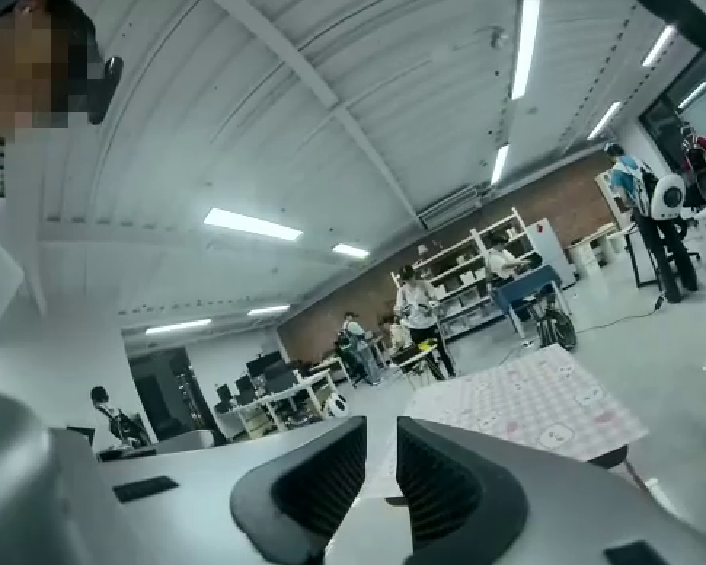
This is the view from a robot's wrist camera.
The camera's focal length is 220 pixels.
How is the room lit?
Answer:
It is lit by long, bright white lights on the ceiling.
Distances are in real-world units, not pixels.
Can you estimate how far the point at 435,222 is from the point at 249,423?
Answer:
~641 centimetres
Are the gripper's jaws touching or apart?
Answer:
Slightly apart
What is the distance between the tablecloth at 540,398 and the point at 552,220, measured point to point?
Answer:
~543 centimetres
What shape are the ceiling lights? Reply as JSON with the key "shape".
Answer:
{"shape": "long rectangle"}
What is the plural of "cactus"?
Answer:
Cacti or cactuses
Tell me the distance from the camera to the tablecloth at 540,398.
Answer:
~45 centimetres
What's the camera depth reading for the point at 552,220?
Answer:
~374 centimetres
